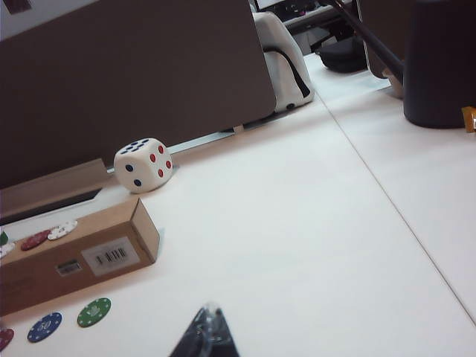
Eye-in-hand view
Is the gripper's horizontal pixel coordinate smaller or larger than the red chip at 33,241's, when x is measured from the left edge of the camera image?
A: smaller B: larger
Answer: B
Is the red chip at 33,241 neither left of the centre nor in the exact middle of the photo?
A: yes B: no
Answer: B
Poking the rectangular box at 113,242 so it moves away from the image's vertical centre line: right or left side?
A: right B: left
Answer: A
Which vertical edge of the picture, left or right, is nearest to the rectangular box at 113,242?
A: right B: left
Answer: B
